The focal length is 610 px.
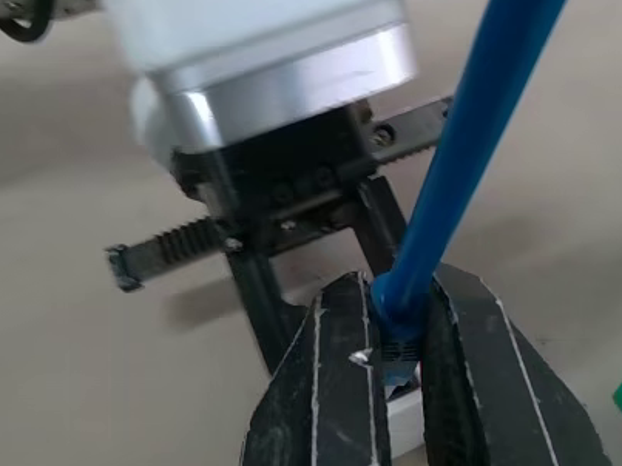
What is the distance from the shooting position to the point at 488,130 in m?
0.06

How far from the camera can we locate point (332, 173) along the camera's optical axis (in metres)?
0.14

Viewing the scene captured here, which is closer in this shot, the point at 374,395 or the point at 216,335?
the point at 374,395

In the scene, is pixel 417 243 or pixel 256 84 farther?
pixel 256 84

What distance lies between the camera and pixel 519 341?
72mm

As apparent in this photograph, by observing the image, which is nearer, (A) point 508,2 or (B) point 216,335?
(A) point 508,2

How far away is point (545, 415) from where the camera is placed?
0.208ft

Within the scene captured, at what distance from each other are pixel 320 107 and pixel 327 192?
36mm

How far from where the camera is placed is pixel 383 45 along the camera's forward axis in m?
0.11

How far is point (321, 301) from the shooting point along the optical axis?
0.08 m

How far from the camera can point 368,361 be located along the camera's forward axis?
0.07 meters

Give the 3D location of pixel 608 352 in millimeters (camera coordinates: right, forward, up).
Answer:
(82, 164, -33)

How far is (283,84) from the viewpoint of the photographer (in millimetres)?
110

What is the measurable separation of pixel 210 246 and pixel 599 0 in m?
0.22

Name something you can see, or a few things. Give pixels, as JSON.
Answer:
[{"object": "blue cable", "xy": [491, 96]}]

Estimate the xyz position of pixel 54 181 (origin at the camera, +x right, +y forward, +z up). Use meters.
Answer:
(-0.092, 0.221, 0.019)

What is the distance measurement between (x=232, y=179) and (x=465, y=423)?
8.9cm

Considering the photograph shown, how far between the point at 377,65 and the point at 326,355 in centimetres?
6.1
